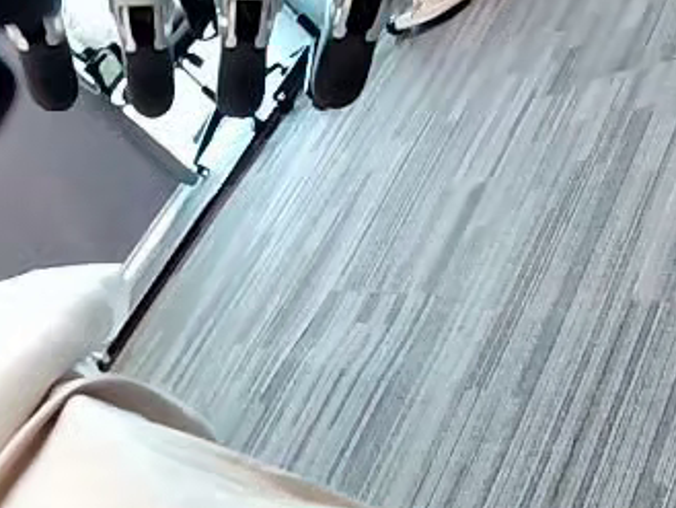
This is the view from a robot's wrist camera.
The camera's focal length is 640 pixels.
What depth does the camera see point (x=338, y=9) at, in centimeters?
15.7 cm.
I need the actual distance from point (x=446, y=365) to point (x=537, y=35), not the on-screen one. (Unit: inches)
They're about 35.2 in apart.
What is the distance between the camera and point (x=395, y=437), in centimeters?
The depth is 105.9 cm.
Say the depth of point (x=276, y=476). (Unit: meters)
Estimated at 0.155 m.
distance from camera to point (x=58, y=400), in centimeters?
Approximately 17.4 cm.
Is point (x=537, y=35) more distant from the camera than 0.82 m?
Yep.
